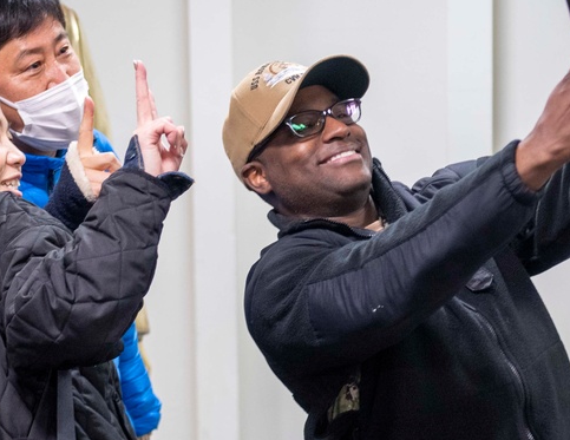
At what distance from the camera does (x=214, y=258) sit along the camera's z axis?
3.68 metres

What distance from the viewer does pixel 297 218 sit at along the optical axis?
2.08 meters

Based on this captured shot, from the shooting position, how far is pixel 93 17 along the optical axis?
156 inches

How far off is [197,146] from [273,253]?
174 centimetres

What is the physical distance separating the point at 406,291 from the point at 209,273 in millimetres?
1974

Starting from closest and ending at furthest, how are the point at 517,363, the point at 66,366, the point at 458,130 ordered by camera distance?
the point at 66,366, the point at 517,363, the point at 458,130

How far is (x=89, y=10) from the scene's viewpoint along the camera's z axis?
3959 millimetres

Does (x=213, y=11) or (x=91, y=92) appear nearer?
(x=91, y=92)

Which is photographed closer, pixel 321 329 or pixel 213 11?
pixel 321 329

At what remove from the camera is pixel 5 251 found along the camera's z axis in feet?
5.49

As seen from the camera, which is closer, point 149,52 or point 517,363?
point 517,363

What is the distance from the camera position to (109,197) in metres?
1.67

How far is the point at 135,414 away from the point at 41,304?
100 centimetres

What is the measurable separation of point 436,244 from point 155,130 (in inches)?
16.0

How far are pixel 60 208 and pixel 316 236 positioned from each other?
398 millimetres

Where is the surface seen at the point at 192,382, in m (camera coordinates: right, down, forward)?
(-0.28, 0.49, 3.88)

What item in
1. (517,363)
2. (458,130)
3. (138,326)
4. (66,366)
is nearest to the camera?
(66,366)

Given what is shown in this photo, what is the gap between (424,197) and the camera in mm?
2173

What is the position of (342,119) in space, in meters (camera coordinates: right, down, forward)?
(0.09, -0.16, 2.10)

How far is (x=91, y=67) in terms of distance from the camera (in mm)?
3114

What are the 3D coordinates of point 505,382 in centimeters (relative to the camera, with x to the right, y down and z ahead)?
(32, 24, 190)

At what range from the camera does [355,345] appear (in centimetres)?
182

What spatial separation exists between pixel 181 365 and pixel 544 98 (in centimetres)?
132
